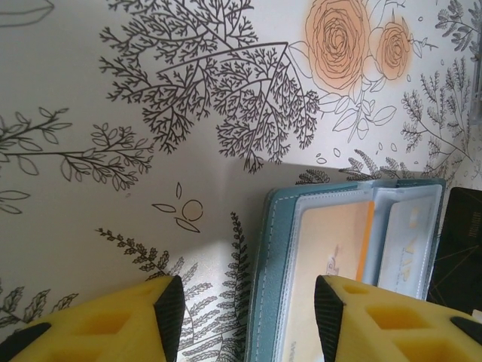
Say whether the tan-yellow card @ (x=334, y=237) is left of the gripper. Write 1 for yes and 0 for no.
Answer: 0
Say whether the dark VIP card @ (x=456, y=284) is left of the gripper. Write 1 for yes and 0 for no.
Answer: 0
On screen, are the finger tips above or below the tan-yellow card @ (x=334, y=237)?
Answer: below
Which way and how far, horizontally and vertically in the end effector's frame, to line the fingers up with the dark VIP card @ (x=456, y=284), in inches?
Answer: right by 5.1, then down by 2.5
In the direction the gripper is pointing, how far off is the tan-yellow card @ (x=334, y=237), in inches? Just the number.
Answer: 1.2
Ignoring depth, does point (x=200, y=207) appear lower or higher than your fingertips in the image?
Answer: higher
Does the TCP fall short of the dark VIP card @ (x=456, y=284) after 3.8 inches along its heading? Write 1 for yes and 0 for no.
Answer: 0
